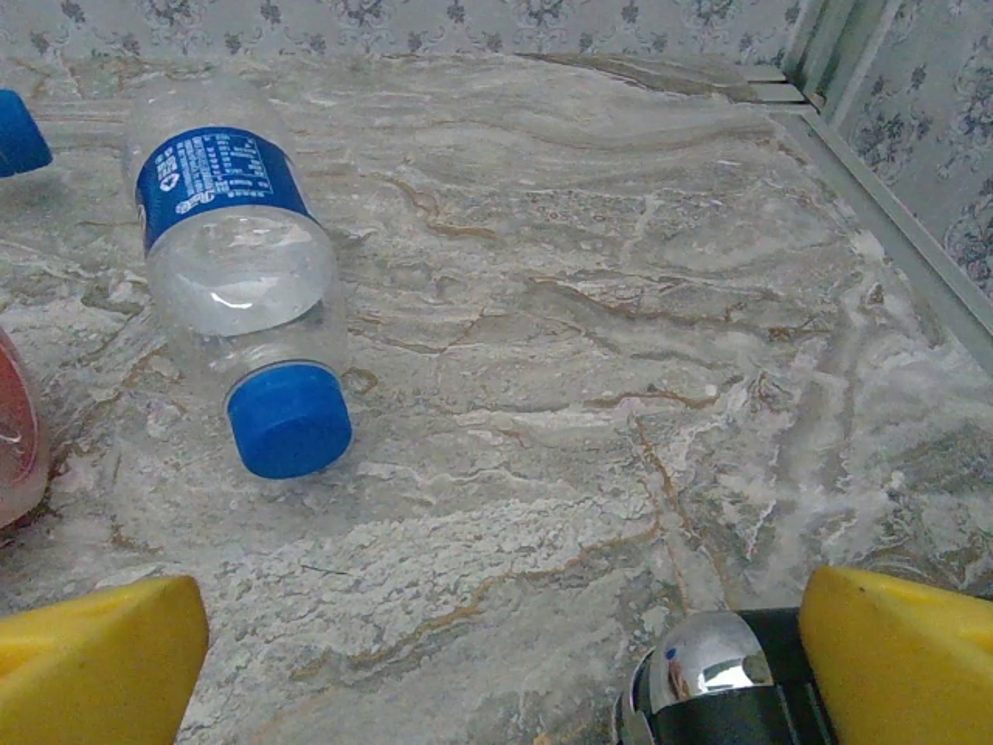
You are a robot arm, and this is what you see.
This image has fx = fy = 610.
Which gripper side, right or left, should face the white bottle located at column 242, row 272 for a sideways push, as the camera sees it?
left

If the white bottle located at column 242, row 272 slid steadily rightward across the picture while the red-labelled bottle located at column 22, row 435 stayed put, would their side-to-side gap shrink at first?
no

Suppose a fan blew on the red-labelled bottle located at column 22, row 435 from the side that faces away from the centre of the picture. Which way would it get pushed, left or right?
right

